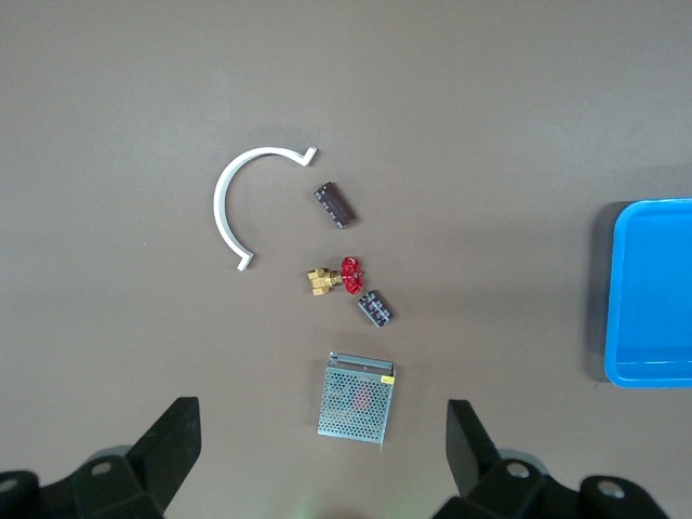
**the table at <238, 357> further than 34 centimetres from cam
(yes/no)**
yes

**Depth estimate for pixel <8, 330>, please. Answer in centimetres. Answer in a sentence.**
From where the picture was taken, pixel <8, 330> is about 65.7 centimetres away.

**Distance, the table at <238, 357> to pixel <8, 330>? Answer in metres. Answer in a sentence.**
The vector from the table at <238, 357> to pixel <8, 330> has a length of 0.370 metres.

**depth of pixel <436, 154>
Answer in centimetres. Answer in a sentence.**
The distance between the lens and pixel <436, 154> is 57.2 centimetres.

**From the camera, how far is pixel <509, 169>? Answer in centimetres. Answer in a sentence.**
Along the camera's viewing axis, pixel <509, 169> is 57.0 centimetres out.

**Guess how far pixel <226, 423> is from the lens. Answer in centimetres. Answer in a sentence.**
In this image, the depth of pixel <226, 423> is roughly 66.9 centimetres.

